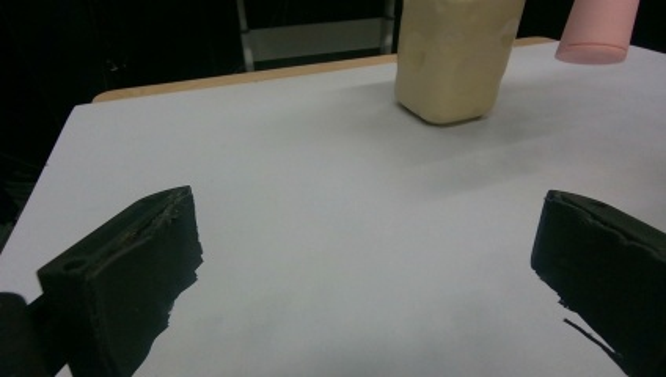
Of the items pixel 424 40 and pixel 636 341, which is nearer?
pixel 636 341

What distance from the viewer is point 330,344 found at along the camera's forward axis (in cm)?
15.8

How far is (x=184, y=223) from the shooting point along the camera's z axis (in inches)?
3.18

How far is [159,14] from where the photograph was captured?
1491 millimetres

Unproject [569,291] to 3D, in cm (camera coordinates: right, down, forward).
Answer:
(5.6, 2.4, 8.0)

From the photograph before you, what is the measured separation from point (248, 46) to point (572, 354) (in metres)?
1.743

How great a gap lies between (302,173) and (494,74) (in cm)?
19.8

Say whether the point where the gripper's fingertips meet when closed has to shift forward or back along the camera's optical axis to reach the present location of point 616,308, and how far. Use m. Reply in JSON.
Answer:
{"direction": "back", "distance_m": 0.045}

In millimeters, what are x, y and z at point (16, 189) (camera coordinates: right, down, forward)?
(-1195, 1, 1277)

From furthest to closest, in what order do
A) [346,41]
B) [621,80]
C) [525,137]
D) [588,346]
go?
[346,41] > [621,80] > [525,137] > [588,346]

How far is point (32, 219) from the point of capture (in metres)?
0.228

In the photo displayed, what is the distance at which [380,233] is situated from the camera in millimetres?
216

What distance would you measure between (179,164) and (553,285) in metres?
0.269

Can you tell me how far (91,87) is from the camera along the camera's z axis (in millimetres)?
1268

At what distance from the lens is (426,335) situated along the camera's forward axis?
0.529 feet

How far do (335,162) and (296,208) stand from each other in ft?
0.208

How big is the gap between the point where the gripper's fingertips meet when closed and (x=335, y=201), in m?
0.127

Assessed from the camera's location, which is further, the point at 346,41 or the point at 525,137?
the point at 346,41

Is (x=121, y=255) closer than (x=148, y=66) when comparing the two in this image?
Yes

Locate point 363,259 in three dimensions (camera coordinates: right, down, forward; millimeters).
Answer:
(18, 41, 198)

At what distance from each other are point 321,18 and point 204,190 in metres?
1.676

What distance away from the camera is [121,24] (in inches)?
58.93

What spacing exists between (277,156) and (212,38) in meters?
1.518

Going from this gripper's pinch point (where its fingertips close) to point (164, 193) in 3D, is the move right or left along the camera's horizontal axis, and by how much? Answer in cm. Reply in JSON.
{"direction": "left", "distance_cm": 5.0}

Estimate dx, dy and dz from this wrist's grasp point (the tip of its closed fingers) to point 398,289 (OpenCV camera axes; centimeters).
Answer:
(2.5, 4.6, 6.8)

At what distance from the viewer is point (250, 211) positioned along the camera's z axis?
0.233m

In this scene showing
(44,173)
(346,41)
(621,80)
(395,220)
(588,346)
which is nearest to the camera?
(588,346)
